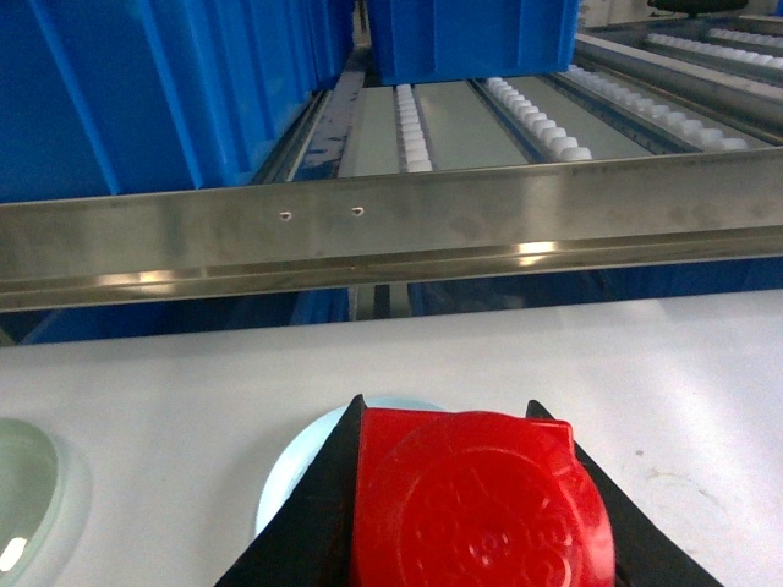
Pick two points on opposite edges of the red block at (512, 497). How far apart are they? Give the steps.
True span: about 3.2 cm
Opposite edges: (356, 497), (600, 497)
Span in the image = 600 - 356 = 244 px
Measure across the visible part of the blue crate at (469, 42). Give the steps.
True span: about 31.9 cm
Opposite edges: (372, 42), (574, 42)
Span in the image = 574 - 372 = 202 px
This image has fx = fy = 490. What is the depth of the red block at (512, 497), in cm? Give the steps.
Distance from the camera = focal length * true span / span in the image = 490 * 3.2 / 244 = 6.4 cm
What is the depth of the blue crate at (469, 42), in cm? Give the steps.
Distance from the camera = focal length * true span / span in the image = 490 * 31.9 / 202 = 77.4 cm
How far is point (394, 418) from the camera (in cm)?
7.7
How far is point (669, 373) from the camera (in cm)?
44.1
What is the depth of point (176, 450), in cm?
40.4
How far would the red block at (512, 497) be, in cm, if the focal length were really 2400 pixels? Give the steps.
Distance from the camera = focal length * true span / span in the image = 2400 * 3.2 / 244 = 31.5 cm
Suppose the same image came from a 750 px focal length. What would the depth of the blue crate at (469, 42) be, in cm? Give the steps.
Distance from the camera = focal length * true span / span in the image = 750 * 31.9 / 202 = 118.4 cm
